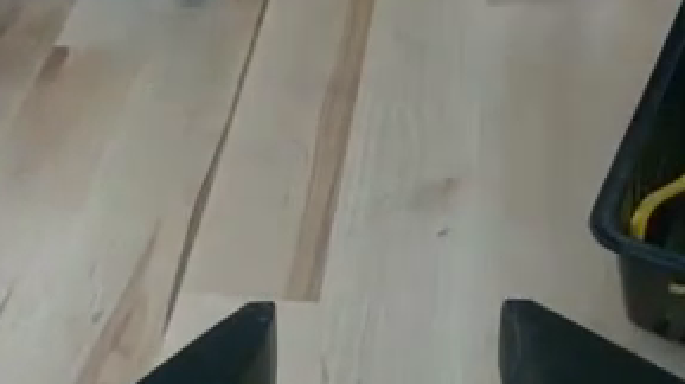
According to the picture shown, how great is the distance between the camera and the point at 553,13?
29.4cm

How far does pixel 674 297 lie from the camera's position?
18.5 cm

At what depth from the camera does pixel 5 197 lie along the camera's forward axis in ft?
0.874

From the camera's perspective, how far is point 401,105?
272 millimetres

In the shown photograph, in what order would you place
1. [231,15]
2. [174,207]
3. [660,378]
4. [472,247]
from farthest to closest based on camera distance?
[231,15], [174,207], [472,247], [660,378]

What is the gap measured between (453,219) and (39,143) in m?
0.155

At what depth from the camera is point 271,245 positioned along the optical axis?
24.1 cm

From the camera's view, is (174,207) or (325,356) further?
(174,207)

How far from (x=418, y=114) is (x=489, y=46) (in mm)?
43

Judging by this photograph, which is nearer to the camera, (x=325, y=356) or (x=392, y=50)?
(x=325, y=356)

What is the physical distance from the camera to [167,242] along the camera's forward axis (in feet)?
0.807

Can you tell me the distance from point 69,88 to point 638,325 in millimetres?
221

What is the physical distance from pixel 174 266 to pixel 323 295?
4.9 centimetres

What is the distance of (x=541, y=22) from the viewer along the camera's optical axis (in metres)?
0.291

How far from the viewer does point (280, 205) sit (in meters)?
0.251

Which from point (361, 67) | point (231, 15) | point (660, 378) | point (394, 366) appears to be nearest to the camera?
point (660, 378)

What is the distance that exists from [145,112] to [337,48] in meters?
0.077

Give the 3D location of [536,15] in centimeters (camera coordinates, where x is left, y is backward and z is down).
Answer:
(-7.4, -29.4, -6.7)

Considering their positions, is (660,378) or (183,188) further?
(183,188)

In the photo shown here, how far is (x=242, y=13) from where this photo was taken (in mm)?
315

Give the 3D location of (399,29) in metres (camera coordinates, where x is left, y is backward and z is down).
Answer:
(-0.022, -0.298, -0.063)

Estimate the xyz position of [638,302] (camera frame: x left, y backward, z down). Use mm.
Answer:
(-75, -196, 28)
